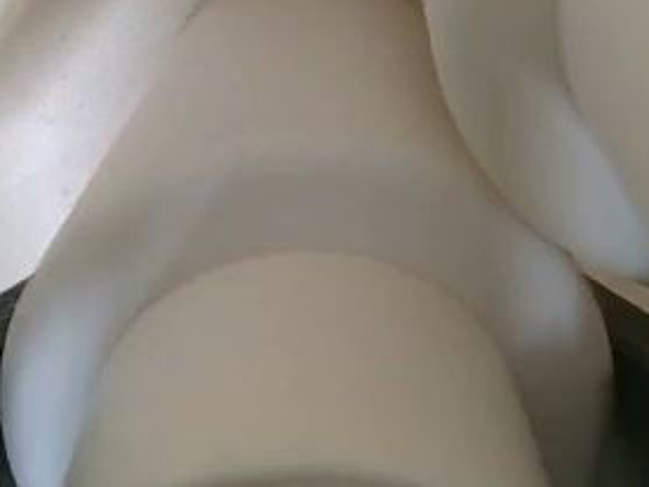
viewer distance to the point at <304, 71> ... 12.1cm
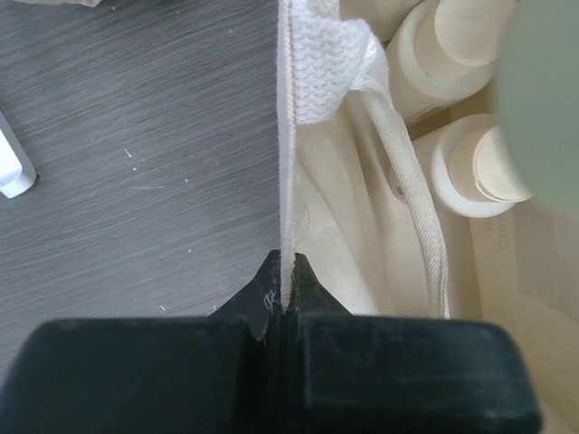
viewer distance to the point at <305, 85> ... 10.0cm
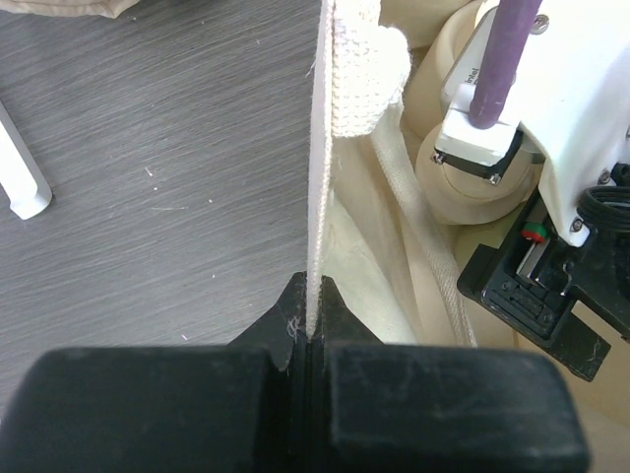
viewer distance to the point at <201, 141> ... 36.8cm
